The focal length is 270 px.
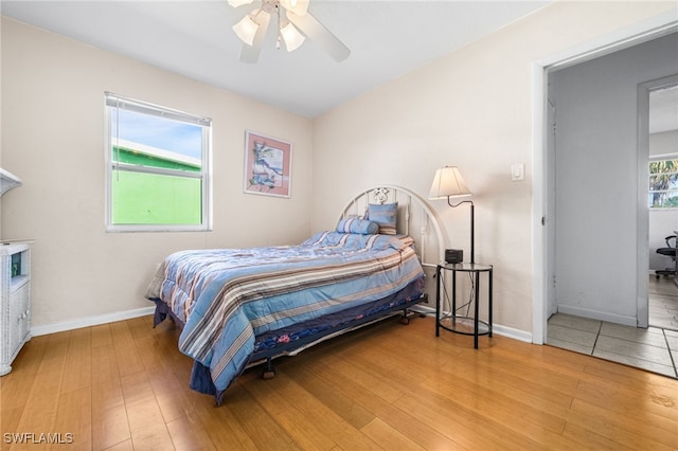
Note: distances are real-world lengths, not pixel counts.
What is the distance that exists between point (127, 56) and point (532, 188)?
393 centimetres

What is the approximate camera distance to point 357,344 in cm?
213

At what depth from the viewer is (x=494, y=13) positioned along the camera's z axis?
2.14m

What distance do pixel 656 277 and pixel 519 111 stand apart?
4.73 m

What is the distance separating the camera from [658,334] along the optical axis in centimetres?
225

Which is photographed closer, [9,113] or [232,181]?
[9,113]

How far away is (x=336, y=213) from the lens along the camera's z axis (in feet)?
12.8

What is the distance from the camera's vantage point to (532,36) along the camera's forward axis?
2146 mm

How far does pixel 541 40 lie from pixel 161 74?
11.8ft

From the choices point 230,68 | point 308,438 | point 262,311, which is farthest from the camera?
point 230,68

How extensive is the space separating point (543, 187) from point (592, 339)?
4.22ft

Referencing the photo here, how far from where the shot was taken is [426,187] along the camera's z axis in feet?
9.41

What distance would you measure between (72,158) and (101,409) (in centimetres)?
224

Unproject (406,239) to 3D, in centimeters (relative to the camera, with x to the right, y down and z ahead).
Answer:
(68, 14, 273)

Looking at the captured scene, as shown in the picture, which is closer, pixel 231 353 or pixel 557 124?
pixel 231 353

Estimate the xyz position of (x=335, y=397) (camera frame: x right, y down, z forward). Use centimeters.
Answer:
(-2, 94, 147)

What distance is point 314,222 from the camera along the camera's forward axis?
14.1 feet

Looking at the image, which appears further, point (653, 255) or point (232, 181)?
point (653, 255)

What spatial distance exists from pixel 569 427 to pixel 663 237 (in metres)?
6.00

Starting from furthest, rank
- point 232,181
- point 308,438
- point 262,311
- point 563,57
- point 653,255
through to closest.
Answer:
point 653,255, point 232,181, point 563,57, point 262,311, point 308,438

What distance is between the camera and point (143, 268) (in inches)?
111

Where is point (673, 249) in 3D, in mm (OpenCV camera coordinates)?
(5468, 390, 4422)

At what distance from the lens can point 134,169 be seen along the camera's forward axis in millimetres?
2828
